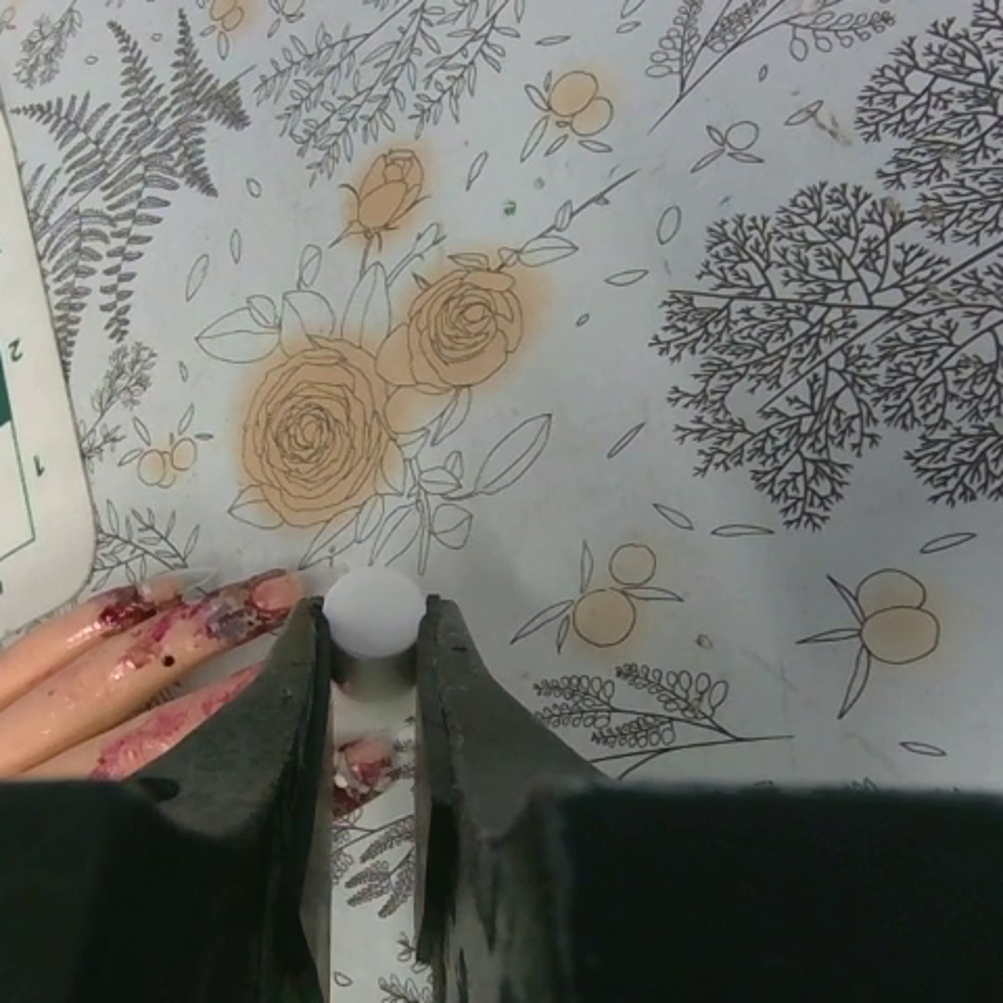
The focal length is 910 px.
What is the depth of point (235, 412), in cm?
21.7
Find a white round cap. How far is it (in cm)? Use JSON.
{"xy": [375, 604], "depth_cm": 13.4}
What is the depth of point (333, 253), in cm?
20.9
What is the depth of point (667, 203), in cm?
17.2
